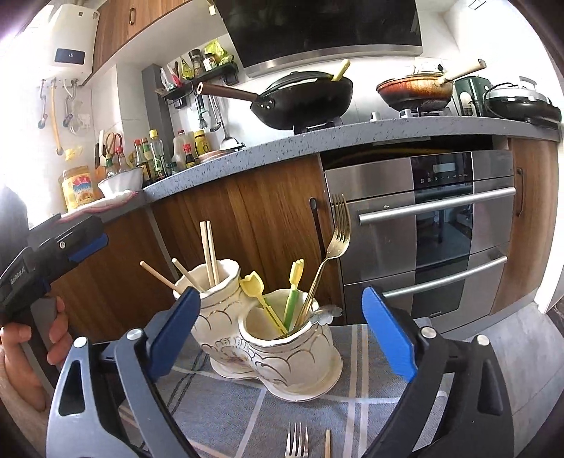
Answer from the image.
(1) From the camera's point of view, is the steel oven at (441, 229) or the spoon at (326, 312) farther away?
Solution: steel oven
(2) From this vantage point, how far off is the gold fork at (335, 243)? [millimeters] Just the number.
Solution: 197
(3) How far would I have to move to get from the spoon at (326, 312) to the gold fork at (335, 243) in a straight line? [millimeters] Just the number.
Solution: 64
